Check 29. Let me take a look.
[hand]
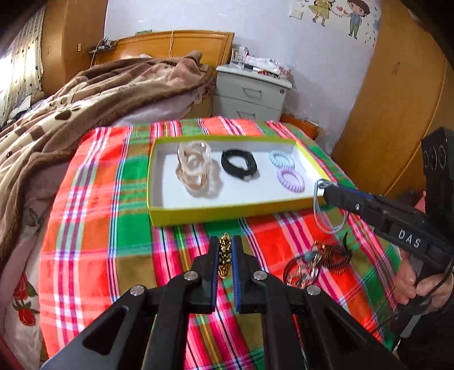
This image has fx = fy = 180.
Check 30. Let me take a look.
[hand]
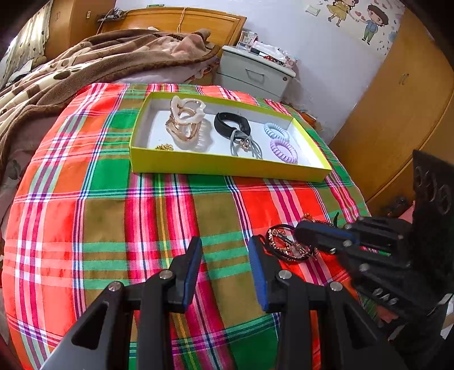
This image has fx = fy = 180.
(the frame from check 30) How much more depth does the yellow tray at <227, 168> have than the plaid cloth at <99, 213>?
6.0 cm
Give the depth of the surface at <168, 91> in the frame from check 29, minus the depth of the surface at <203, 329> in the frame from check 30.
43.4 cm
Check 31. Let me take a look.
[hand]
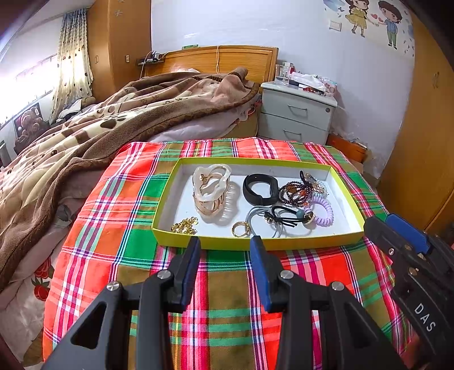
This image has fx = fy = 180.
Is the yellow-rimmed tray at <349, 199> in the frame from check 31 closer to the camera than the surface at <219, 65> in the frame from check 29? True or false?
true
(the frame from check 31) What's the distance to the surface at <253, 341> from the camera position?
12.3 cm
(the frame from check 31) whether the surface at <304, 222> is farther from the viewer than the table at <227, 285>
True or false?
true
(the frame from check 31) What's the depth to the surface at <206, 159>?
28.6 cm
